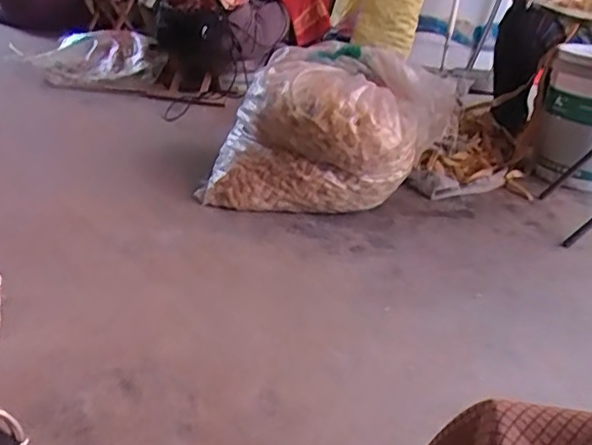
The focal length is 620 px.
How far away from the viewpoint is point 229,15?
216.8 centimetres

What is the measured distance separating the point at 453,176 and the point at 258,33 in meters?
0.970

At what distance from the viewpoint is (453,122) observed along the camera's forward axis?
1.539 metres

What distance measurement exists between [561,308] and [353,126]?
0.557m

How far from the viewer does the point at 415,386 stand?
929 millimetres

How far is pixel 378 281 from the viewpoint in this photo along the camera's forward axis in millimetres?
1213

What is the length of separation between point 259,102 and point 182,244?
40.2 cm

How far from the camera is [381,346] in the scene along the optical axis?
1.029 meters

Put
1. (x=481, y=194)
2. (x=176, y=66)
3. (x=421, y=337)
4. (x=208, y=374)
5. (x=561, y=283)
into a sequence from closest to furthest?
(x=208, y=374), (x=421, y=337), (x=561, y=283), (x=481, y=194), (x=176, y=66)

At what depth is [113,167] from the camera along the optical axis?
1861 millimetres

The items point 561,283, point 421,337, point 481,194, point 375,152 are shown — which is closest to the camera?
point 421,337

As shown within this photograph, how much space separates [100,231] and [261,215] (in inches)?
14.48

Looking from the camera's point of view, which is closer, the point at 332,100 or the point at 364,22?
the point at 332,100

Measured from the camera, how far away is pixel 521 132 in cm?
193.4

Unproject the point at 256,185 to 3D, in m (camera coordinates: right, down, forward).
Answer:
(-0.092, -0.087, 1.450)

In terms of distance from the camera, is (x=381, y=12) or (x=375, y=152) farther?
(x=381, y=12)

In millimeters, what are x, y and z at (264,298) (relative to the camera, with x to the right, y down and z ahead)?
(-56, 136, 1109)

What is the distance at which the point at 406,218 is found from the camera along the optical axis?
1470mm

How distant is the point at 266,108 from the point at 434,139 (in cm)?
46.0

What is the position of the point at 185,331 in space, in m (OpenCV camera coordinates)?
(-0.188, 0.184, 1.055)

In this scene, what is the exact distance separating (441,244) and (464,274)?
0.140m

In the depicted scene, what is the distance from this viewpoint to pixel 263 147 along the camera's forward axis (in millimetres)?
1452

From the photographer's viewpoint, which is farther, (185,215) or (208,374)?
(185,215)
